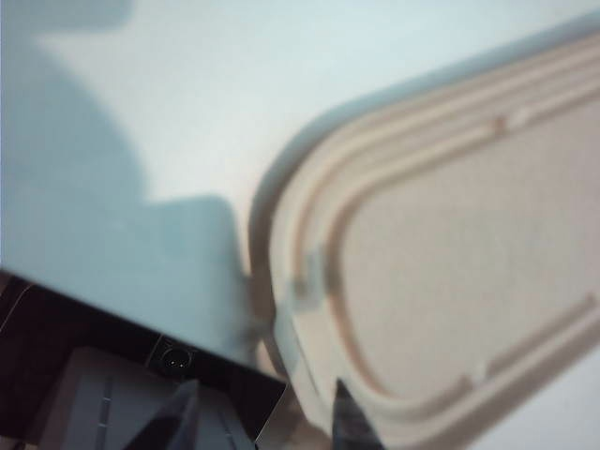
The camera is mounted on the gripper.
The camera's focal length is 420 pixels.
the lid at (450, 272) camera distance: 16 cm
range to point (432, 157): 14 cm
distance camera to point (578, 186): 17 cm
additional distance point (464, 49) beyond point (28, 37): 5 cm
deeper of point (437, 181) and point (182, 197): Point (437, 181)
point (138, 186) distance from lens: 12 cm
true distance point (464, 49) to point (28, 37): 13 cm
